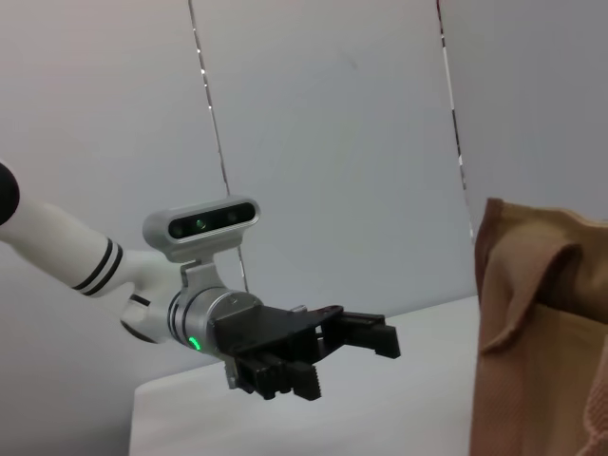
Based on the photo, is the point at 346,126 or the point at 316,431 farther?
the point at 346,126

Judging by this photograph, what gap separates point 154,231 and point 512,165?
0.613 metres

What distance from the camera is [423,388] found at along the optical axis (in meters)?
0.667

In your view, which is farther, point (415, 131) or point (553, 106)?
point (415, 131)

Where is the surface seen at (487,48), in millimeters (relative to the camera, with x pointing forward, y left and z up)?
(883, -270, 275)

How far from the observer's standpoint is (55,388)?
0.824 meters

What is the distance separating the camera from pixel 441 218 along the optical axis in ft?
3.254

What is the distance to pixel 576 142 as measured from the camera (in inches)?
30.03

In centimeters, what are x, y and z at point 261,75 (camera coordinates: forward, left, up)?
(89.1, 7.5, 23.8)

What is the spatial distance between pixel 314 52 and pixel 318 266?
13.41 inches

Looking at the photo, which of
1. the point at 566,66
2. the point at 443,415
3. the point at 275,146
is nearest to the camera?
the point at 443,415

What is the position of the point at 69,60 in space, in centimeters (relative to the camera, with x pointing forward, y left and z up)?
(81.7, 33.8, 23.8)

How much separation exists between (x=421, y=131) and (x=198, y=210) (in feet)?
1.928

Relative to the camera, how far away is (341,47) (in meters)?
0.922

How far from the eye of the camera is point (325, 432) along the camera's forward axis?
599mm

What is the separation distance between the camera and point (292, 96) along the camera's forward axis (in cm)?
90.7

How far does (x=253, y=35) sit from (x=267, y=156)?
0.183m

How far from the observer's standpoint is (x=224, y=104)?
0.879 metres

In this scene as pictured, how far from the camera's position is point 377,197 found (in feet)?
3.144

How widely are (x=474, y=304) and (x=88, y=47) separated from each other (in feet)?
2.345

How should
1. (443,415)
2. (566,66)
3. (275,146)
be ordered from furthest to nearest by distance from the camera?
(275,146) → (566,66) → (443,415)

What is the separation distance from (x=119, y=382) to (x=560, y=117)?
724 millimetres

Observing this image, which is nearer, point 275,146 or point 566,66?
point 566,66
